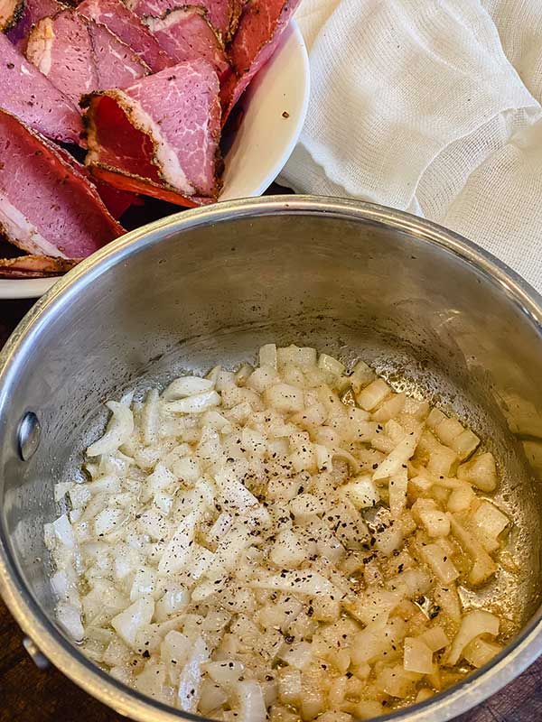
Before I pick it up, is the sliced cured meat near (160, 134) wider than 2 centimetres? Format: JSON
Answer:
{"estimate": true}
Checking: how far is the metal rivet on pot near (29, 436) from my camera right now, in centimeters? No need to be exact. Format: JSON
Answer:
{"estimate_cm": 34}
